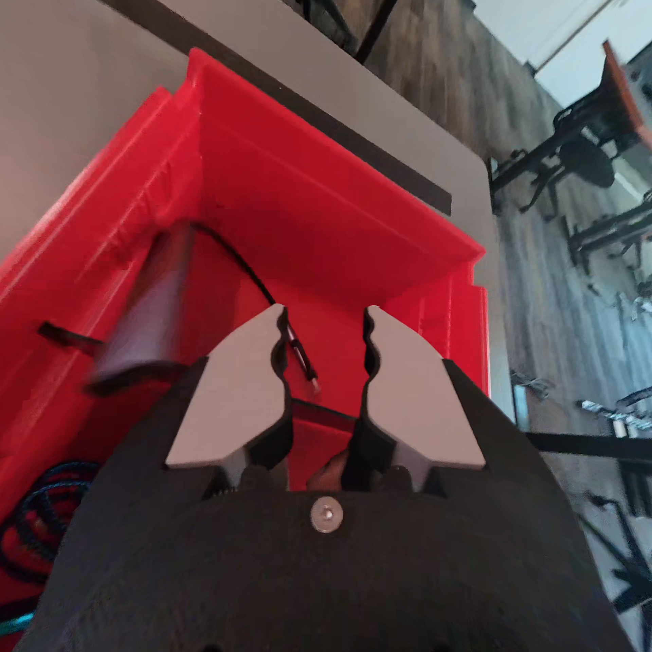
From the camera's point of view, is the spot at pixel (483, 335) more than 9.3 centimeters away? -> yes
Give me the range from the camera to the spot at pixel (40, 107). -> 18.8 centimeters
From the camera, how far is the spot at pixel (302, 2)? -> 150.2 centimeters
